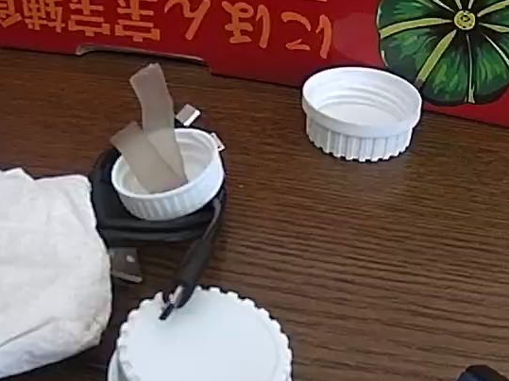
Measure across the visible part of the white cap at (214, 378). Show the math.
Real size ≈ 3.9 cm
Endpoints: (109, 378), (290, 378)
Apparent size = 290 - 109 = 181 px
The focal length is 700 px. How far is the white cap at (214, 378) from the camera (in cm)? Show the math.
Distance from the camera = focal length * real size / apparent size = 700 * 3.9 / 181 = 15.1 cm
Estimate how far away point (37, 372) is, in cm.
16.5
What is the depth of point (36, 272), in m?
0.166
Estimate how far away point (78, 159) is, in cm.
23.6
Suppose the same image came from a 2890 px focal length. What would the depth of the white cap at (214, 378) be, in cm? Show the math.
Distance from the camera = focal length * real size / apparent size = 2890 * 3.9 / 181 = 62.3 cm
